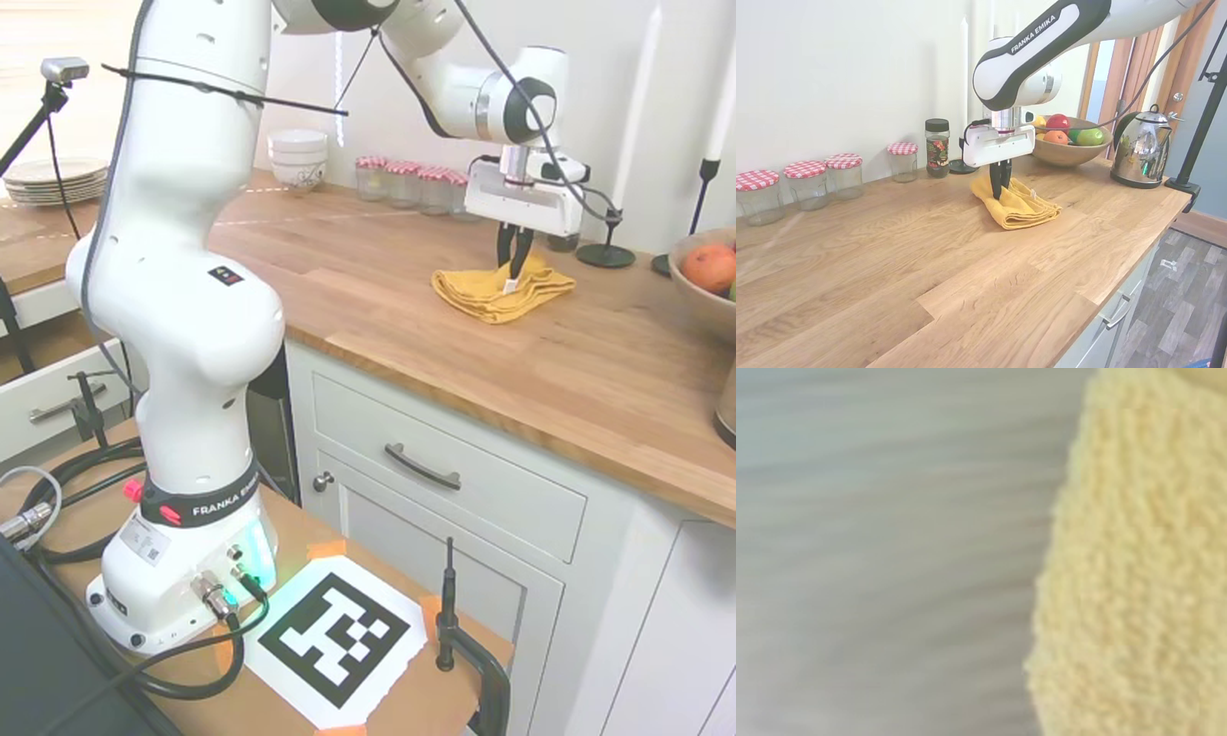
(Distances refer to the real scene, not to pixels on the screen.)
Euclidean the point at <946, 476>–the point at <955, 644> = 1.0 in
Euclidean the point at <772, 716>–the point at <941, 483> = 1.8 in
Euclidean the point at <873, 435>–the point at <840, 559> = 0.8 in
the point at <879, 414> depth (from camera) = 6.8 in
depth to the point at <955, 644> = 6.9 in
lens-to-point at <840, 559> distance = 6.9 in
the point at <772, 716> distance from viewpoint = 7.1 in
